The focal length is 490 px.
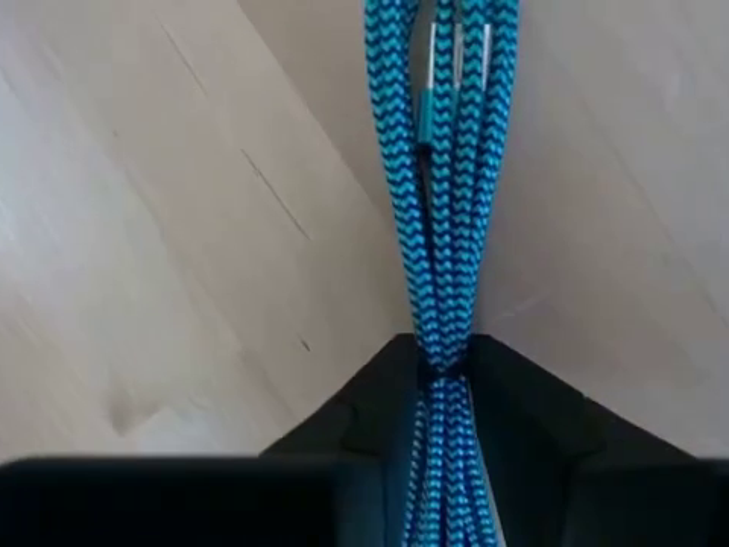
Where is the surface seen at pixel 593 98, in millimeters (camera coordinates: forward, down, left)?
(87, -32, -42)

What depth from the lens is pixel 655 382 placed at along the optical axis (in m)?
0.094

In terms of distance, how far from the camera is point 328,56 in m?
0.097

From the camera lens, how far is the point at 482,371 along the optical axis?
89mm

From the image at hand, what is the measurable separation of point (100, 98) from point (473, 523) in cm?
12.0

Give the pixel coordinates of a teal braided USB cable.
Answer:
(441,167)

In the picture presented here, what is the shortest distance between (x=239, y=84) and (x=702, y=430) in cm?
11.7

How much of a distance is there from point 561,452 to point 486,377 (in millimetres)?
28

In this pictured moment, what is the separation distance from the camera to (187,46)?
0.104m

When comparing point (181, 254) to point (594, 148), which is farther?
point (181, 254)

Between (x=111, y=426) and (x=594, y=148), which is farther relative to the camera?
(x=111, y=426)

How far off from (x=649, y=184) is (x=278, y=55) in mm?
76

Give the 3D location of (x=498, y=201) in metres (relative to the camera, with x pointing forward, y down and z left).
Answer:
(0.095, -0.014, -0.026)

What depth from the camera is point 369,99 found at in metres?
0.097

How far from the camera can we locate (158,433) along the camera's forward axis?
12.6 centimetres

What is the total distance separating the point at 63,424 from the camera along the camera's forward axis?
133mm

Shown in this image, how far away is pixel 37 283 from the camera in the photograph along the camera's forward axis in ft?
0.414

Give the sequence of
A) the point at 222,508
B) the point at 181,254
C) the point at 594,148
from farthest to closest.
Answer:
the point at 181,254, the point at 594,148, the point at 222,508
